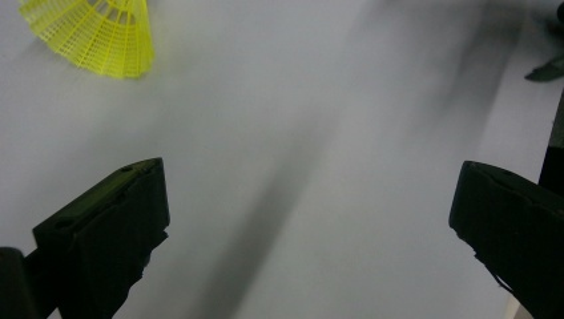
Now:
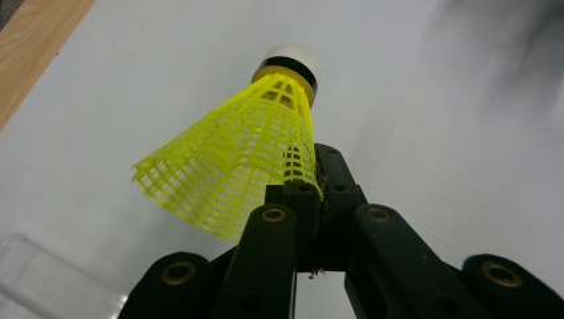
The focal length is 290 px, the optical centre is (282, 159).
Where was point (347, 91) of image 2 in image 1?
[248, 93]
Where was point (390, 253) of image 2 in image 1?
on the gripper
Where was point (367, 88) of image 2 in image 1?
[275, 92]
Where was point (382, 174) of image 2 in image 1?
[282, 211]
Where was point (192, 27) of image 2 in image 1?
out of view
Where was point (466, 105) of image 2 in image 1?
[392, 127]
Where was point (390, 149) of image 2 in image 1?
[296, 177]
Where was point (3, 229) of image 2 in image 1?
out of view
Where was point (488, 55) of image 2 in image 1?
[421, 69]
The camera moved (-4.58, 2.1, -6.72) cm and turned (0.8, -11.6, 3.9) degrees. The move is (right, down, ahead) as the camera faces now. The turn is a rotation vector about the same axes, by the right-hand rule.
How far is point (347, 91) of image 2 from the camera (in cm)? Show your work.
In image 1: (248, 93)
Lens distortion: small
Corrected for the turn = (248, 93) rotated by (-0.8, 11.6, -3.9) degrees = (303, 98)
Disparity in x = 303 - 347 = -44 px
Pixels from centre = 303 - 282 = 21 px
Depth = (focal length · move right - pixels from centre · move ahead) / disparity = (290 · (-4.58) - 21 · (-6.72)) / (-44) = (-1328.2 - (-141.12)) / (-44) = -1187.08 / (-44) = 27.0 cm
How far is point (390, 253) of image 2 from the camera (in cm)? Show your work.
In image 1: it moves with the camera, so can't triangulate
Estimated depth ≈ 6.0 cm
